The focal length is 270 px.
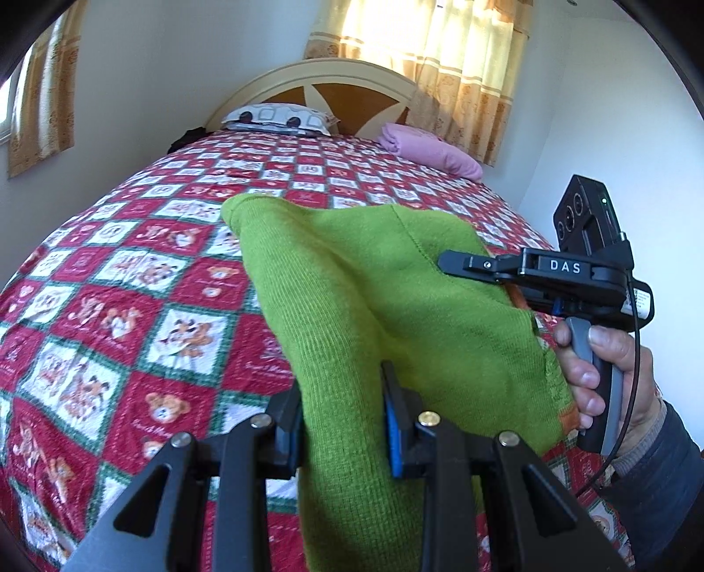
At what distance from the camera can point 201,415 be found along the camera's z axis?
0.608 feet

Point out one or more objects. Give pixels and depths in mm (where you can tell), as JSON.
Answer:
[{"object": "white wall", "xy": [176, 66]}, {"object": "bed", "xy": [132, 273], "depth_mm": 281}, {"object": "cream headboard", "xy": [326, 84], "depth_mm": 1301}]

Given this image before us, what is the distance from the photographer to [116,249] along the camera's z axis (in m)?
0.308

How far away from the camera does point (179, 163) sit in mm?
671

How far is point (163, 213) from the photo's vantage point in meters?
0.408

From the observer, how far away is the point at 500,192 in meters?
1.886

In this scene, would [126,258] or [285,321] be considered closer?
[285,321]

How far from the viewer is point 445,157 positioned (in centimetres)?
121.1

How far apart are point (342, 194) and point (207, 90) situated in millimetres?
1625

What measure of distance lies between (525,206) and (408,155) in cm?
148.6

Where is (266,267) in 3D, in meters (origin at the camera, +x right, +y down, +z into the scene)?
(-0.040, -0.017, 0.136)

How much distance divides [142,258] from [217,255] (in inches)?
4.74

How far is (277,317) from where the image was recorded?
0.116 metres

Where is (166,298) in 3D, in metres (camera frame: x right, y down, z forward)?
(-0.208, -0.002, 0.269)

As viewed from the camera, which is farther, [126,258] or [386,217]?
[126,258]

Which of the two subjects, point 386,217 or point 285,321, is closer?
point 285,321

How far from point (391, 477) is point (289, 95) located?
6.232ft

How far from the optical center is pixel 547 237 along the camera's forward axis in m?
1.653
